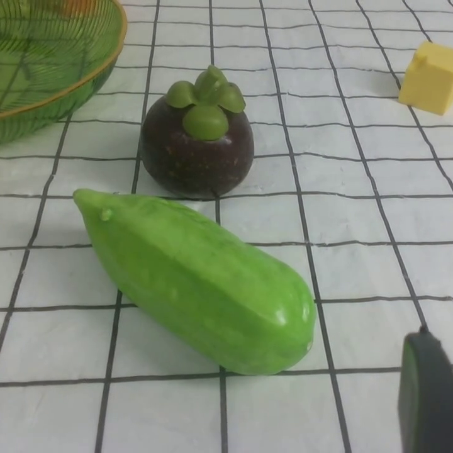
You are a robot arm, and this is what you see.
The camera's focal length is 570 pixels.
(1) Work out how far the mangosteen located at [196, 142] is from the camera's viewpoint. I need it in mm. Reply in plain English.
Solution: The depth is 305 mm.
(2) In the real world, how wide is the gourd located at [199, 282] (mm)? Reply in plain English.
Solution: My estimate is 49 mm.
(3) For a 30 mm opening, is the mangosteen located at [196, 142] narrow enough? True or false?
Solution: false
